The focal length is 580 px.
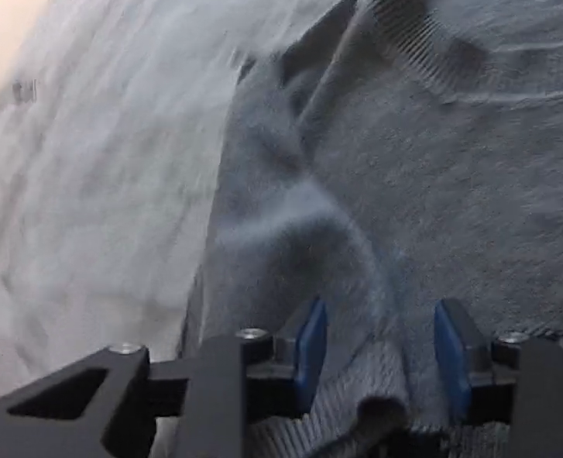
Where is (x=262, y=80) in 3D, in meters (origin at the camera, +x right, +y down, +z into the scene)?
(-0.010, -0.072, 0.276)

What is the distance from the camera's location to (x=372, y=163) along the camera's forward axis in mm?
211

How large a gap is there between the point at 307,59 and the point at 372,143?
7.4 centimetres

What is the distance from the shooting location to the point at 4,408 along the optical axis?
72 millimetres

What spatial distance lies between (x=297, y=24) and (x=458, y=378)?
25.2 centimetres

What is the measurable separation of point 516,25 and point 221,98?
0.181 metres

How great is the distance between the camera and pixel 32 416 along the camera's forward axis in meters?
0.076

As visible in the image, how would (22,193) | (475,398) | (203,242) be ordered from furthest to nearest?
(22,193)
(203,242)
(475,398)

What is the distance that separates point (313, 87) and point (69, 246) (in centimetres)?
23.6

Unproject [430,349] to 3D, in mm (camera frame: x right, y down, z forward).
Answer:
(38, 32, 146)

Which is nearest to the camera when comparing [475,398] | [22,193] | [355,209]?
[475,398]

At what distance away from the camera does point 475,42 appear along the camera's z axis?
199 mm

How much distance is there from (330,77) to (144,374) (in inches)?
7.42

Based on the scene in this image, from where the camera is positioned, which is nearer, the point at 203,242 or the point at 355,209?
the point at 355,209

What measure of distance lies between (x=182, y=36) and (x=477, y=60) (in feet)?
0.920

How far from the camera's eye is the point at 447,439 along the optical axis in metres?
0.131

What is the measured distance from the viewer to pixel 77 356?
0.326 meters

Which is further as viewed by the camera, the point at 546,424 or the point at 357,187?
the point at 357,187

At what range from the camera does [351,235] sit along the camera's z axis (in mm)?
175

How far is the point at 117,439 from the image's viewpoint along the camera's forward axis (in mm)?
74

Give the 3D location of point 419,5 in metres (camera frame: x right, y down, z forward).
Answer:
(0.057, -0.094, 0.225)

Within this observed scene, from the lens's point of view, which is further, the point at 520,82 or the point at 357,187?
the point at 357,187

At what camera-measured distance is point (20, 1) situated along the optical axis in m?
1.622
